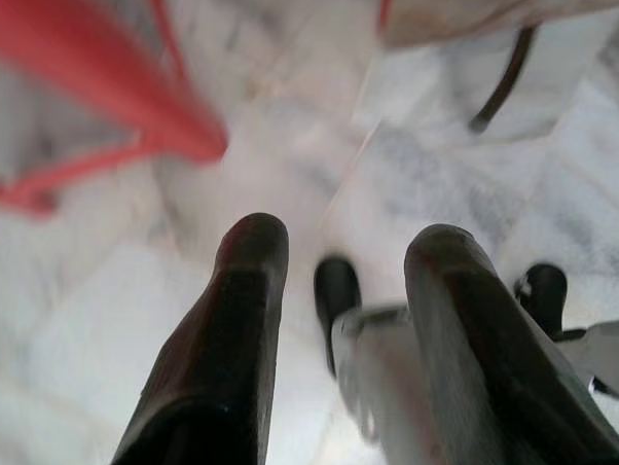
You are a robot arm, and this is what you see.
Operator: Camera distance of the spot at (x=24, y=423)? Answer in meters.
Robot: 0.674 m.
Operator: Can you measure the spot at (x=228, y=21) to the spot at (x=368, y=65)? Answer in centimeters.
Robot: 23.4 cm.
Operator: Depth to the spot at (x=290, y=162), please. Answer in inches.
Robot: 25.8 in.
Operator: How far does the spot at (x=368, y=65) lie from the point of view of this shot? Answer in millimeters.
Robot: 649 mm.
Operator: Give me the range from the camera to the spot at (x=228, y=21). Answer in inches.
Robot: 25.8 in.
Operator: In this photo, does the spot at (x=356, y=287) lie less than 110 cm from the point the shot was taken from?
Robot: Yes.
